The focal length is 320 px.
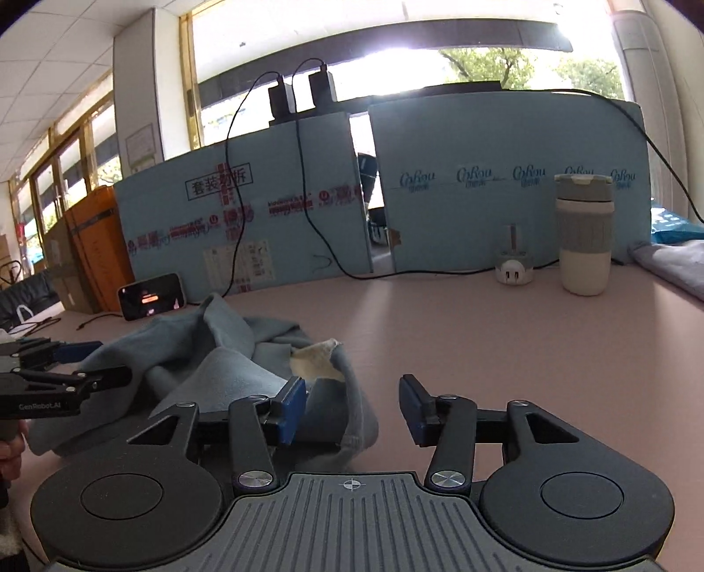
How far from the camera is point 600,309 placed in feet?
0.997

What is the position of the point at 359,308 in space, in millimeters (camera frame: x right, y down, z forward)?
(8, 7, 429)

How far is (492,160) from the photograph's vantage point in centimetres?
42.4

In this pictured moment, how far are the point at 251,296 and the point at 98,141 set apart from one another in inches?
134.88

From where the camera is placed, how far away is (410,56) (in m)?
2.786

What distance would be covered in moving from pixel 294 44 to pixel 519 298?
379.2 cm

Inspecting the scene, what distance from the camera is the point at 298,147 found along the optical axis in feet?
1.551

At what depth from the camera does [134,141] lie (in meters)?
1.763

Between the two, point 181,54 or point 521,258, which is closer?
point 521,258

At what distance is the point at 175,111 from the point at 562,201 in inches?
98.92

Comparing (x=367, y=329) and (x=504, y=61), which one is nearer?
(x=367, y=329)

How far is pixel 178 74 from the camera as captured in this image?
1787mm

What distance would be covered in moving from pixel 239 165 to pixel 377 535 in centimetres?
55.7

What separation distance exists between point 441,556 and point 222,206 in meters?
0.573

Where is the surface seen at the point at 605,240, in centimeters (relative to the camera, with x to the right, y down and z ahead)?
(29.8, -7.5, 30.0)

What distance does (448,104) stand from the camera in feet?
1.344

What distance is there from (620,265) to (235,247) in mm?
662

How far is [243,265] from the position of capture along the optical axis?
0.553 m

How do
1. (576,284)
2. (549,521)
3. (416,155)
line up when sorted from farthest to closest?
(416,155) > (576,284) > (549,521)

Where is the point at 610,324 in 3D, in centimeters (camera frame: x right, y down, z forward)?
(27.6, 2.2, 27.4)

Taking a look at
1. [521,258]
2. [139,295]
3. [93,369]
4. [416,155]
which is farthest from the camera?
[139,295]

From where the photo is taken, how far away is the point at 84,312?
699 mm

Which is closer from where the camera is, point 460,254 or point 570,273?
point 570,273
